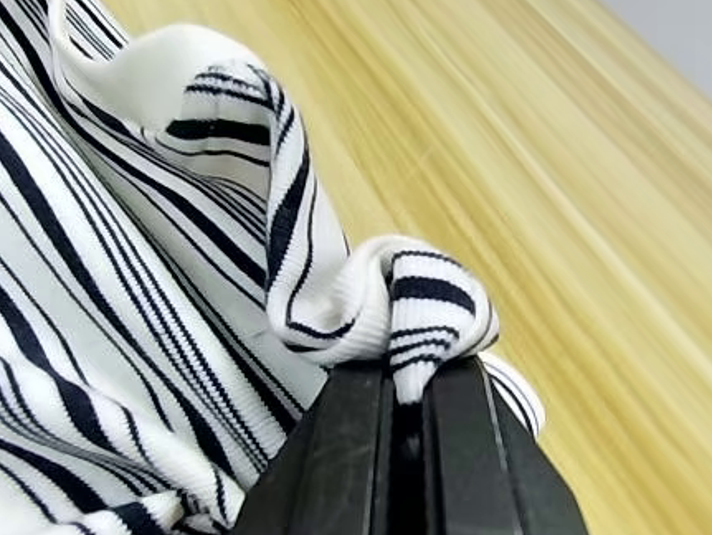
Q: Which has the larger distance to the camera, the point at (463,124) or the point at (479,382)?
A: The point at (463,124)
Q: How far away does the cloth seen at (412,307) sit from the point where this was shot? Measure in cm. No need to be exact. Say it as you would aloud.
A: Eight centimetres
Q: How much is the distance from the cloth seen at (412,307) to the point at (121,220)? Measure in cm. No need to be exact. Say it as you would aloud.
A: Ten centimetres
Q: The point at (463,124) is how far from the point at (684,187)? Measure in cm. No need to be exact. Say it as you would aloud.
A: Twenty-five centimetres
Q: Using depth, how far is the point at (327,2) from the point at (479,382)? Measure in cm. No need to be exact. Say it as you would aloud.
A: Thirty-seven centimetres
